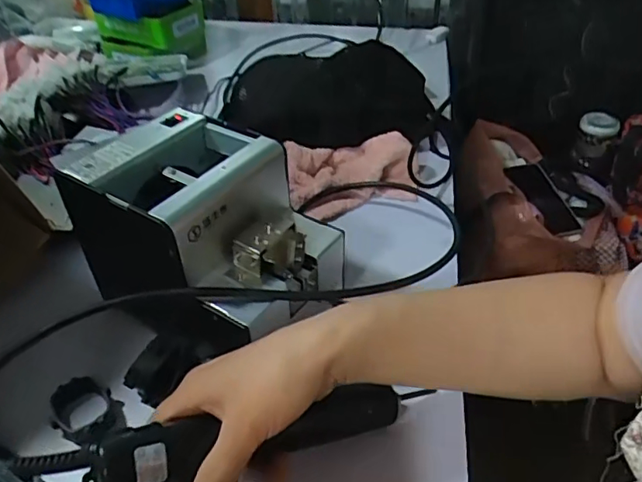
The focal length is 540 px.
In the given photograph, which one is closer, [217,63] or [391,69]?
[391,69]

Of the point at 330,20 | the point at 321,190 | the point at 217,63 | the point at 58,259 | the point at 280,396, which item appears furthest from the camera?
the point at 330,20

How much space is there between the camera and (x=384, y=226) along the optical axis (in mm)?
590

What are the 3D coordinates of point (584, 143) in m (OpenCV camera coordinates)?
(0.488, -0.181, 0.995)

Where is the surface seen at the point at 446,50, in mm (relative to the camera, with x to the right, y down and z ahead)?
(232, -350, 993)

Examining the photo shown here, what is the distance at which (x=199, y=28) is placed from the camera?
0.902 metres

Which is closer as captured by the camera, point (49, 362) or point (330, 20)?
point (49, 362)

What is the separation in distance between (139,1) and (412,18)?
1.722 feet

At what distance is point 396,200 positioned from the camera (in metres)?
0.612

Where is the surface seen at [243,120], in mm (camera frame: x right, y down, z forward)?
(-105, -162, 738)

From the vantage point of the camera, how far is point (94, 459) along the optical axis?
0.306 m

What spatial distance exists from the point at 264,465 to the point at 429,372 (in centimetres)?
12.2

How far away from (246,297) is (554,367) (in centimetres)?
21.8

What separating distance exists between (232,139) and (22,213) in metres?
0.214

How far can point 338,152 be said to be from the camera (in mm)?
659

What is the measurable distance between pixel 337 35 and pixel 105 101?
460 millimetres

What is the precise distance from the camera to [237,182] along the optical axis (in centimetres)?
43.0

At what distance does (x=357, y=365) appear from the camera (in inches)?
13.48

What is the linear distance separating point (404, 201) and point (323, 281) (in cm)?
18.2

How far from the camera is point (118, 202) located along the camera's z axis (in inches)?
15.08

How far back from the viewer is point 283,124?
70.5 cm

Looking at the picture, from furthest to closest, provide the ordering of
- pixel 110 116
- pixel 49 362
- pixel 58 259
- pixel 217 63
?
pixel 217 63, pixel 110 116, pixel 58 259, pixel 49 362

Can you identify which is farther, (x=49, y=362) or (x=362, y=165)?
(x=362, y=165)
